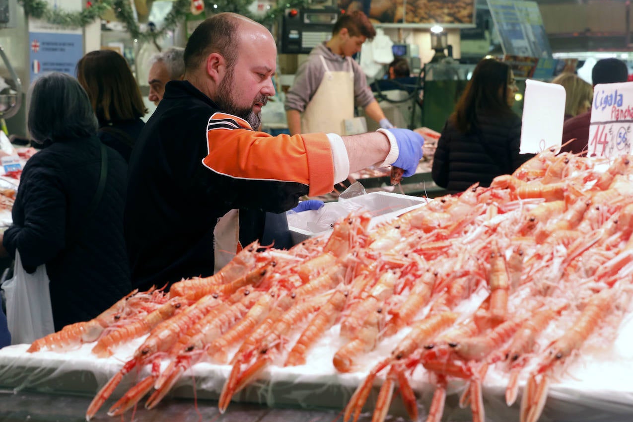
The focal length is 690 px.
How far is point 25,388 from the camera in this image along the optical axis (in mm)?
1361

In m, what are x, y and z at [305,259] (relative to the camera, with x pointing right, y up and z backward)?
(-0.03, -0.12, -1.70)

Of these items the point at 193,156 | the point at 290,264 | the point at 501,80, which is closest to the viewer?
the point at 290,264

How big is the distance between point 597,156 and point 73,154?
2.10m

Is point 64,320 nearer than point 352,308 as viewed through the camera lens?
No

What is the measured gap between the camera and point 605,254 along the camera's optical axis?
145 centimetres

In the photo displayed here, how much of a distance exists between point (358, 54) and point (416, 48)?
2.82ft

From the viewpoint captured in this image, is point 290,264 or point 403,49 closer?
point 290,264

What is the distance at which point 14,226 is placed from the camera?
3.07m

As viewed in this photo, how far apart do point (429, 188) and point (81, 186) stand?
298cm

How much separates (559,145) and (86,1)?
5.27 m

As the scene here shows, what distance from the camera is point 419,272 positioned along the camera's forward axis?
59.0 inches

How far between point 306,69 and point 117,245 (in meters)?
3.01

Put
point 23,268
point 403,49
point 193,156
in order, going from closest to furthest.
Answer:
point 193,156 < point 23,268 < point 403,49

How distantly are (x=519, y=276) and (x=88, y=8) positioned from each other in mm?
5875

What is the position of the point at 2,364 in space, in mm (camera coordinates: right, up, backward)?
(-628, -307, -1367)

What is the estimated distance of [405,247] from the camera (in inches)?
65.6

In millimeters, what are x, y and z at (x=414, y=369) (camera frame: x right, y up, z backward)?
(161, -260, -1130)

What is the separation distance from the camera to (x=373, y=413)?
1.14m

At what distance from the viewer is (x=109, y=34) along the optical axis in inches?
264

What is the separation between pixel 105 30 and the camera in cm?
667

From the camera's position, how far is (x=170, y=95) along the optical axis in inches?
84.5

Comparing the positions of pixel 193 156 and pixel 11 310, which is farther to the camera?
pixel 11 310
